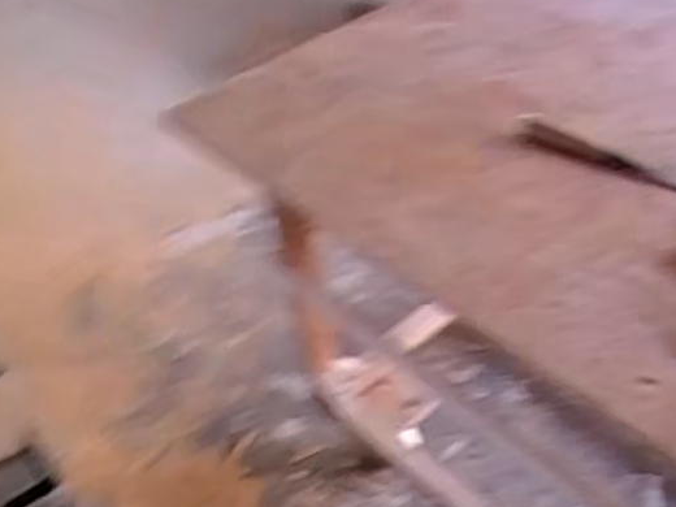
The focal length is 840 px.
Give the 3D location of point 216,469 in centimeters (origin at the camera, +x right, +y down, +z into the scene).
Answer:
(-23.5, 43.0, 172.1)

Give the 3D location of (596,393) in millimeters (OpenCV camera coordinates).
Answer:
(249, 135, 784)

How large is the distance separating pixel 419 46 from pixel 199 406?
0.946 m

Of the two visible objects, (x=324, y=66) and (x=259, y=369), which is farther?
(x=259, y=369)

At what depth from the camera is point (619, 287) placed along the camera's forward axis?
0.882 m

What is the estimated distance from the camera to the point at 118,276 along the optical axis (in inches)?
80.18

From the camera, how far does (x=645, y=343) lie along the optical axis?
821 mm

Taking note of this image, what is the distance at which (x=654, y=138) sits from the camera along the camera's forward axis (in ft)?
3.514

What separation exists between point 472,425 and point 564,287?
804 mm

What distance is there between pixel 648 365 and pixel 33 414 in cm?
135.9

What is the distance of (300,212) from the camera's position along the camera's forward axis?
3.587ft

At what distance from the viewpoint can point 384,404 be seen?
159.2 cm

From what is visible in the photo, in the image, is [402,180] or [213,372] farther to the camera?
[213,372]

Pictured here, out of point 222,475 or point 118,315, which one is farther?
point 118,315

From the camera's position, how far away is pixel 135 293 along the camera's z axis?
81.64 inches

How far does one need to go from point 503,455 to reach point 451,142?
2.364ft

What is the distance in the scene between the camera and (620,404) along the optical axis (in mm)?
768

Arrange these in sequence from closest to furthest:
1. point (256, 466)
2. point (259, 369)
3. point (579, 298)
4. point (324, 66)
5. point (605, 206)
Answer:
point (579, 298) → point (605, 206) → point (324, 66) → point (256, 466) → point (259, 369)

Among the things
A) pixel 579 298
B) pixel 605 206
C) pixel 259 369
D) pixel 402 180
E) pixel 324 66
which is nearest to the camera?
pixel 579 298

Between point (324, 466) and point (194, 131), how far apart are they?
29.84 inches

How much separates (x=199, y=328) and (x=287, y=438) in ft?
1.639

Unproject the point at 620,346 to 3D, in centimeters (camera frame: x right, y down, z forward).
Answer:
(28.8, 9.5, 82.6)

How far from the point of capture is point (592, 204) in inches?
38.35
